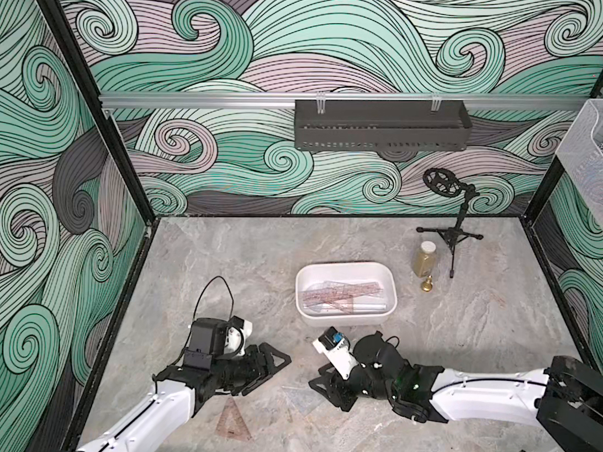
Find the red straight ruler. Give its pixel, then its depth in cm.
(329, 291), 104.6 cm
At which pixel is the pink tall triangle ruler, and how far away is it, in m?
(344, 305), 1.026 m
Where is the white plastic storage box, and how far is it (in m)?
(339, 293), 1.039 m
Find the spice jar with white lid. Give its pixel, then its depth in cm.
(424, 257), 103.2 cm
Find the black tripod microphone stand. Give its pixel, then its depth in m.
(445, 182), 0.985 m
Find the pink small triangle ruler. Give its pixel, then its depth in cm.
(231, 425), 84.3 cm
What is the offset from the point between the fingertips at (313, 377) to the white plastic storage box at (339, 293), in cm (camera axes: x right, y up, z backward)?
6.2, 14.7, -21.4
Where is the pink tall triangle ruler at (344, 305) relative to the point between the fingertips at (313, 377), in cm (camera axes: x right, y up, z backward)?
7.5, 11.9, -20.1
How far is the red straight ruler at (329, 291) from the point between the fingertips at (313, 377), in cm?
27.1
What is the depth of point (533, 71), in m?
0.935
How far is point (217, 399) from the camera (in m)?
0.878
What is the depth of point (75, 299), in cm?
91.4
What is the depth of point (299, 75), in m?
0.958
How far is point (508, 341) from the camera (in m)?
0.973
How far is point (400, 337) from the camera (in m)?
0.971
